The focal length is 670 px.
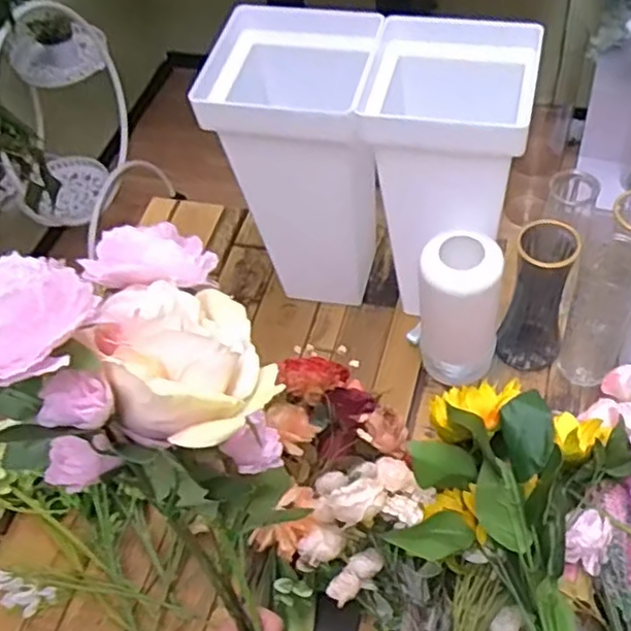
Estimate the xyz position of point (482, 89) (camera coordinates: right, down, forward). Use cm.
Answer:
(19.3, -24.8, 78.8)

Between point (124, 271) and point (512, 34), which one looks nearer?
point (124, 271)

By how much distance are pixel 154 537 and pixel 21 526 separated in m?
0.17

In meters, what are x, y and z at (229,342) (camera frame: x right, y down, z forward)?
(-0.038, 0.015, 0.321)

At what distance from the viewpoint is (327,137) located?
812 mm

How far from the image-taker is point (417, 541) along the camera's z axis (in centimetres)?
61.6

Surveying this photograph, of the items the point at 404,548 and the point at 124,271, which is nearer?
the point at 124,271

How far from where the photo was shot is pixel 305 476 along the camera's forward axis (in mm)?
695

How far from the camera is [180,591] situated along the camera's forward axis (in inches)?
29.14

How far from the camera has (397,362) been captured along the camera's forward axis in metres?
0.91

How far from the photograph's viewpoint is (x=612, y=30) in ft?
5.61

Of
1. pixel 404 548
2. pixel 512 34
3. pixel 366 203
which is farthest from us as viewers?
pixel 366 203

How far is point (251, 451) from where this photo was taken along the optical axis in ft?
1.24

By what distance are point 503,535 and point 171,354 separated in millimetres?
394

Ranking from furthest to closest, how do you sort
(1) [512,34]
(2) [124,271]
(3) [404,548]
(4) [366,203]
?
1. (4) [366,203]
2. (1) [512,34]
3. (3) [404,548]
4. (2) [124,271]

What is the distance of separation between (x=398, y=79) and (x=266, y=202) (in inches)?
8.14

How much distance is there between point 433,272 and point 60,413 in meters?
0.51

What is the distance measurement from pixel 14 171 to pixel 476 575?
1.36 metres

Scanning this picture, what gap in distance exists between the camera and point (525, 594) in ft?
1.96

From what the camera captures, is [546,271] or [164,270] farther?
[546,271]

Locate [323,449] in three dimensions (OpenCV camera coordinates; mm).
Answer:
(12, 152, 738)

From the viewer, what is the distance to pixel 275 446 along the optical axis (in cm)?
39.9

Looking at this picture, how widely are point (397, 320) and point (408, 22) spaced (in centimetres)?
36.7
